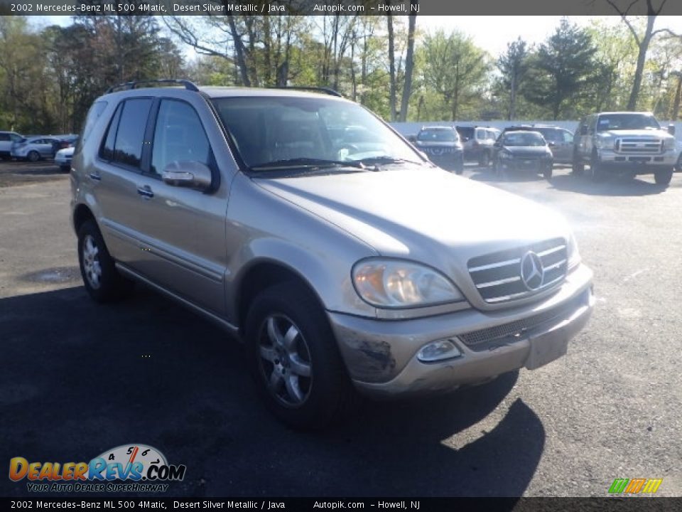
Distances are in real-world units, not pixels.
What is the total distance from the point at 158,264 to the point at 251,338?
133 centimetres

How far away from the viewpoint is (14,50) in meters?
48.3

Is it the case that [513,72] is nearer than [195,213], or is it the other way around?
[195,213]

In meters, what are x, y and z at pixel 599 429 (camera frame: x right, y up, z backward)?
(1.44, -0.96, -3.26)

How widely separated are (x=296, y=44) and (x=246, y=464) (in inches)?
1354

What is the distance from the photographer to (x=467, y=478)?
9.35ft

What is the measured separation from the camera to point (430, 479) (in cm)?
284

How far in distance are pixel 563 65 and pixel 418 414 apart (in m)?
50.7

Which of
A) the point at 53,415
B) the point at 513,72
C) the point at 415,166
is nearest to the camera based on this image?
the point at 53,415

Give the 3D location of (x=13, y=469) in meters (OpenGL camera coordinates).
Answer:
(-1.62, -1.06, -2.90)

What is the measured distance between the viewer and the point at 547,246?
10.7 ft

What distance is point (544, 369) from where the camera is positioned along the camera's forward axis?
406 cm

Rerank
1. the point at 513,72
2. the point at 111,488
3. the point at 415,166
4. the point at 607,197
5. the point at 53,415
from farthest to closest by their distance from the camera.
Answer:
the point at 513,72 > the point at 607,197 > the point at 415,166 > the point at 53,415 > the point at 111,488

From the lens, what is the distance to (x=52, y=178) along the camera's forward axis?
20656 mm

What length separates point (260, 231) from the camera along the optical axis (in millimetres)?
3275

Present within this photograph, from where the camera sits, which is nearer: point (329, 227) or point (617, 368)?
point (329, 227)

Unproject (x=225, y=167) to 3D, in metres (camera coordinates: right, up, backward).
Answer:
(-0.72, 0.55, -3.65)

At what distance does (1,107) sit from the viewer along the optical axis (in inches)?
2012

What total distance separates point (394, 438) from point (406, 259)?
42.3 inches

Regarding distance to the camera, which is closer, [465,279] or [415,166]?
[465,279]

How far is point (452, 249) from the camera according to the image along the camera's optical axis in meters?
2.86

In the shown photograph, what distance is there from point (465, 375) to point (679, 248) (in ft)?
20.9

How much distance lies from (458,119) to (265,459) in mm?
66752
